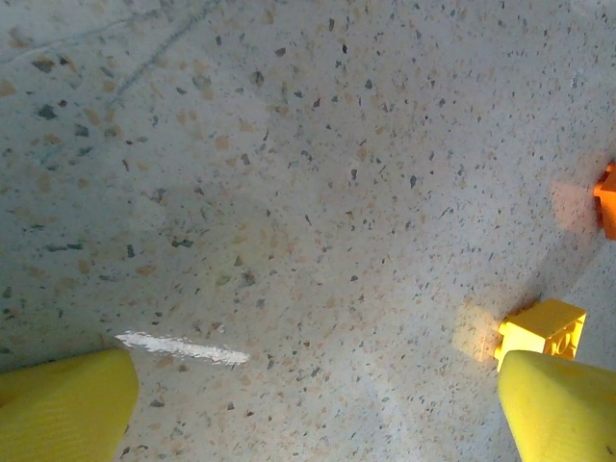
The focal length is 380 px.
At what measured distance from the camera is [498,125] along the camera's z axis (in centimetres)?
15.2

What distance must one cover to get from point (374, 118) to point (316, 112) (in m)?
0.022

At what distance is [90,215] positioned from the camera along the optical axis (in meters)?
0.078

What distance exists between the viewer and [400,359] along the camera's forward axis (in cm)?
15.6

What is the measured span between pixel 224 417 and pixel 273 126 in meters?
0.086

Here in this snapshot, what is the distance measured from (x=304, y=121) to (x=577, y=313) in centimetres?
19.6

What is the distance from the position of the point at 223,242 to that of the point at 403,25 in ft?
0.272

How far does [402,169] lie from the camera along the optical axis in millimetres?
127

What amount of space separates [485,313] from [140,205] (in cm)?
17.1

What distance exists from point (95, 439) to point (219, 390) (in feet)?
0.114

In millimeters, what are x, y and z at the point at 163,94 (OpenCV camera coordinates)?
(-31, -29, 80)

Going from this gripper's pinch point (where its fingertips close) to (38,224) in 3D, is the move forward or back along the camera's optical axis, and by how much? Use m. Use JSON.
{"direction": "back", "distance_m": 0.020}

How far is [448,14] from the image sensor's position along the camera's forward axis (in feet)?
0.394

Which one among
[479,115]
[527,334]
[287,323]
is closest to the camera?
[287,323]

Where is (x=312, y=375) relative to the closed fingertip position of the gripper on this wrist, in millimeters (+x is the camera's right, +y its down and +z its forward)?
(0, 16, 35)

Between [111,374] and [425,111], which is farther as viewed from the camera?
[425,111]

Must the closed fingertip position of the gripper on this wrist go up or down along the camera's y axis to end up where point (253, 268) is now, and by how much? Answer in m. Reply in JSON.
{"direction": "up", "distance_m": 0.024}

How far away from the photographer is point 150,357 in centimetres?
9.4

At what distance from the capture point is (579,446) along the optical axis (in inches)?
2.62

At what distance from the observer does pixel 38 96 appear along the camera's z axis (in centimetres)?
6.8

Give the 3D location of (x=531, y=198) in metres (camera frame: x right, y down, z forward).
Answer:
(0.111, -0.016, 0.184)

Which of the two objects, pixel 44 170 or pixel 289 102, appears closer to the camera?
pixel 44 170

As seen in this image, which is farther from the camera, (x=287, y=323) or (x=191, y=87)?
(x=287, y=323)

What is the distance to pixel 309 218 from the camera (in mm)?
110

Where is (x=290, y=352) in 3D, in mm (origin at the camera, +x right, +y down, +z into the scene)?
(-6, 39, 120)

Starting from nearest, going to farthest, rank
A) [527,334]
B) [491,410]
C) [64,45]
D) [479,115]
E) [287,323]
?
1. [64,45]
2. [287,323]
3. [479,115]
4. [527,334]
5. [491,410]

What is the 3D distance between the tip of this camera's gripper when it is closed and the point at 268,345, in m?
0.025
